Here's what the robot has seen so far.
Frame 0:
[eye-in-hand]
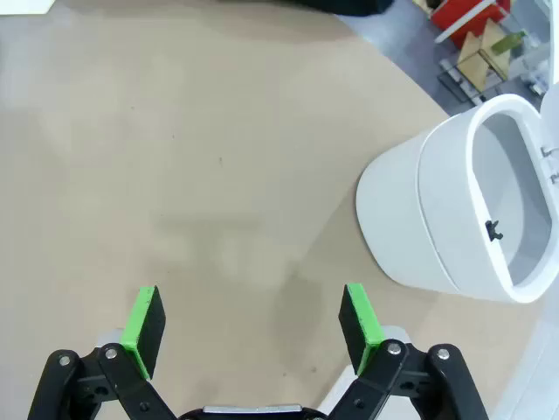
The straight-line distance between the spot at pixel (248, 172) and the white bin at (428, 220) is 5.6 inches.
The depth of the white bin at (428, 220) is 7.4 inches.
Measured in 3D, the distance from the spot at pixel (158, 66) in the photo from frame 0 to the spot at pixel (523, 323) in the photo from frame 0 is 20.6 inches.
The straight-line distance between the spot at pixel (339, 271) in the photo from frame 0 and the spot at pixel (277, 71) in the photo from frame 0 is 7.3 inches.
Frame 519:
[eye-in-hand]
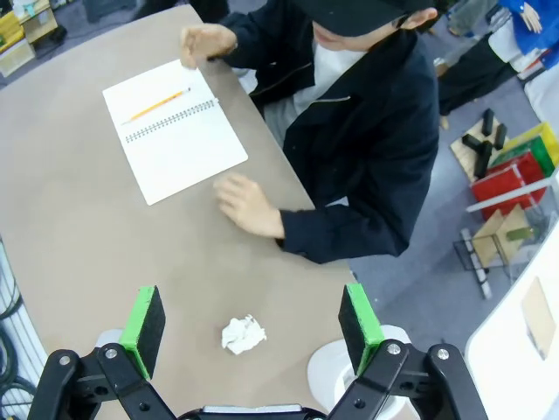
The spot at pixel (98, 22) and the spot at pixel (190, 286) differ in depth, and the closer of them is the spot at pixel (190, 286).
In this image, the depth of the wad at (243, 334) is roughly 21.0 inches.
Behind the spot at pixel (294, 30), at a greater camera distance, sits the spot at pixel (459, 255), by 46.0 inches.
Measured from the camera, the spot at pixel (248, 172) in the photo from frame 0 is 10.0 inches away.
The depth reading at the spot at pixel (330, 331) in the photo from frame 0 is 10.2 inches.
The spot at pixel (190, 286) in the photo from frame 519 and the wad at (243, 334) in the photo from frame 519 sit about 5.0 inches from each other.
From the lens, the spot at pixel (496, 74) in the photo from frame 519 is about 49.5 inches away.
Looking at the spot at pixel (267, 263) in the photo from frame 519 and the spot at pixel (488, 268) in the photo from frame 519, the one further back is the spot at pixel (488, 268) in the photo from frame 519.
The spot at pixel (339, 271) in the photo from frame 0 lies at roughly 10.4 inches from the camera.
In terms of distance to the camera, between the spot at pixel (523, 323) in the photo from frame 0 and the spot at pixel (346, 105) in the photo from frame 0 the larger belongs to the spot at pixel (523, 323) in the photo from frame 0.
